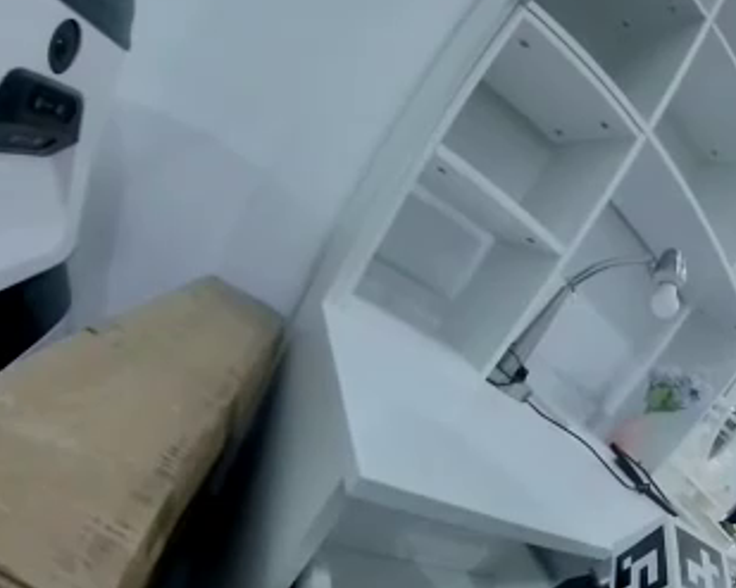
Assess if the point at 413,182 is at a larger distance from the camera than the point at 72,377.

Yep

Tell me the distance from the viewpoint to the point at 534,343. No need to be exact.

0.69 m

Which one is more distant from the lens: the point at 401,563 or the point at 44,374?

The point at 401,563

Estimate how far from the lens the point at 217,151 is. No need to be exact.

0.66 m

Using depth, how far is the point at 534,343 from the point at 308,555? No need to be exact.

0.62 m

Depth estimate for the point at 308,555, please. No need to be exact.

0.19 m

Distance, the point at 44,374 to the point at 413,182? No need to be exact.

0.45 m

